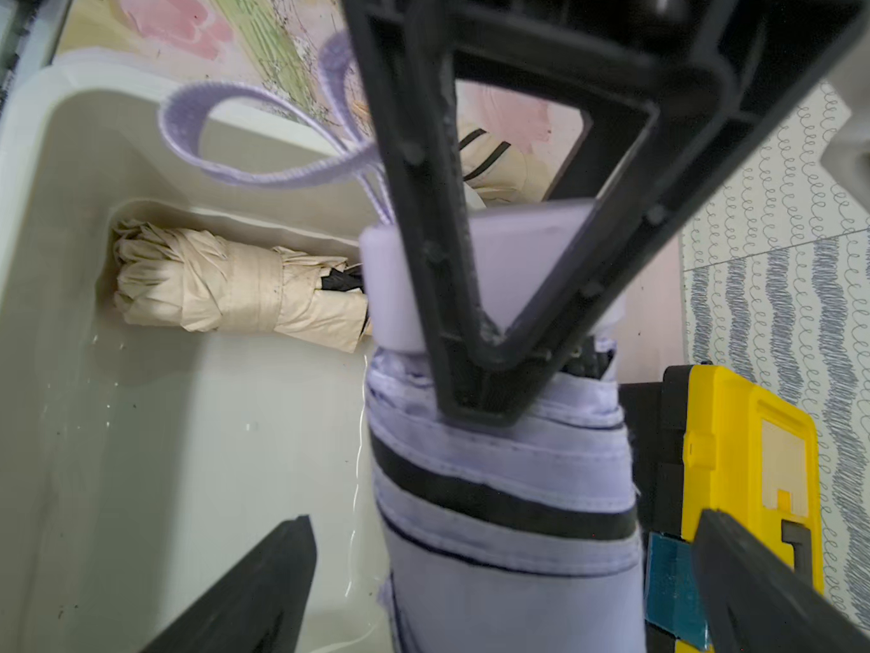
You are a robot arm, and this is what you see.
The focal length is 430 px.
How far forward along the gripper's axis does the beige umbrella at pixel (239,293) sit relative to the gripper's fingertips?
16.9 cm.
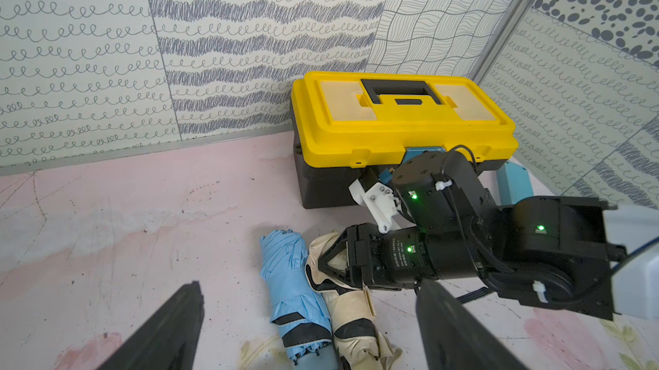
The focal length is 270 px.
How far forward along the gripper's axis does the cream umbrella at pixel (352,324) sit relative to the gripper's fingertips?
13.4 cm.
